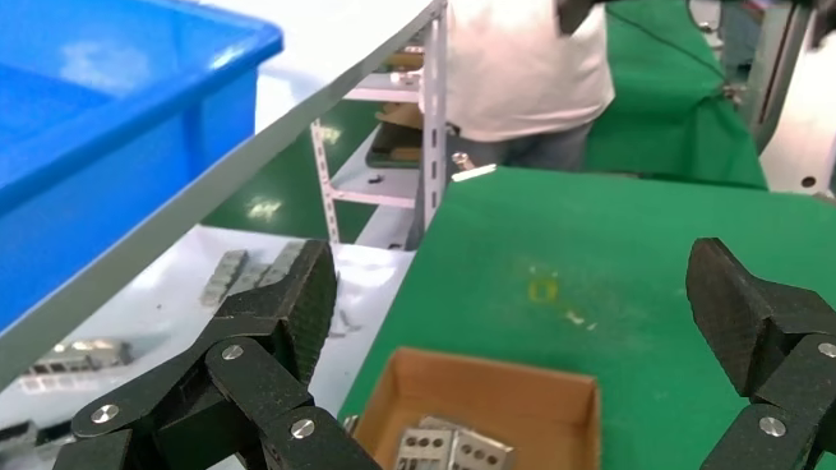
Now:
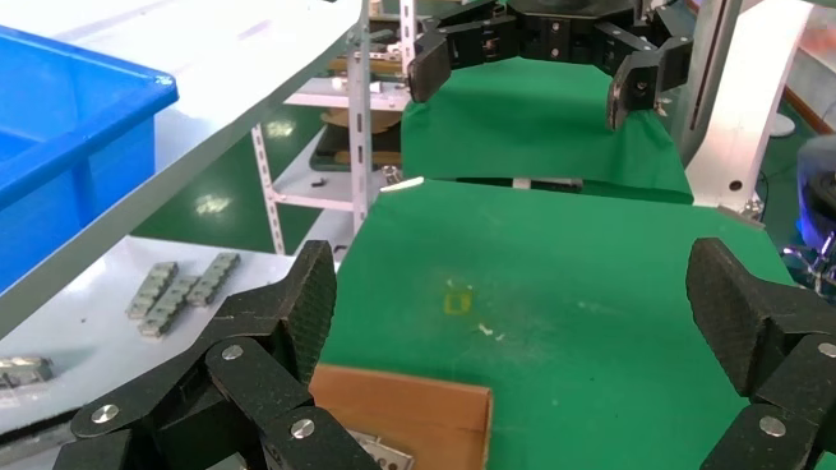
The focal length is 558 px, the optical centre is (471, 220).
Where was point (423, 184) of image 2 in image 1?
[496, 171]
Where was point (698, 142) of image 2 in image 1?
[768, 136]
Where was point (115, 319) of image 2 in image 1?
[189, 306]
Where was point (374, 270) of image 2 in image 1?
[453, 256]
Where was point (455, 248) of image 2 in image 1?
[535, 235]
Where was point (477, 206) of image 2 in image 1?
[554, 193]
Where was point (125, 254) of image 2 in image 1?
[196, 244]
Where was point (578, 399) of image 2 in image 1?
[685, 392]
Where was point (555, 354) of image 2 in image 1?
[654, 344]
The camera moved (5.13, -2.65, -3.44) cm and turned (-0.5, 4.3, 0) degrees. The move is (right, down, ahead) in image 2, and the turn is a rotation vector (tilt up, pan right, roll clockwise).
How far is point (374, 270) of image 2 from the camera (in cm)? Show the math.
In image 1: (453, 256)
Lens distortion: small
With the camera's turn undone = (453, 256) rotated by (0.5, -4.3, 0) degrees = (411, 251)
Shift in x = 411 - 374 = 37 px
Pixels from centre = 411 - 471 = -60 px
Depth = (focal length × move right - pixels from centre × move ahead) / shift = (558 × 5.13 - (-60) × (-3.44)) / 37 = (2862.54 - 206.4) / 37 = 2656.14 / 37 = 71.8 cm
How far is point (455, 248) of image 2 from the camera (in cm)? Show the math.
In image 1: (535, 235)
Lens distortion: small
With the camera's turn undone = (535, 235) rotated by (0.5, -4.3, 0) degrees = (493, 230)
Shift in x = 493 - 455 = 38 px
Pixels from centre = 493 - 471 = 22 px
Depth = (focal length × move right - pixels from centre × move ahead) / shift = (558 × 5.13 - 22 × (-3.44)) / 38 = (2862.54 - (-75.68)) / 38 = 2938.22 / 38 = 77.3 cm
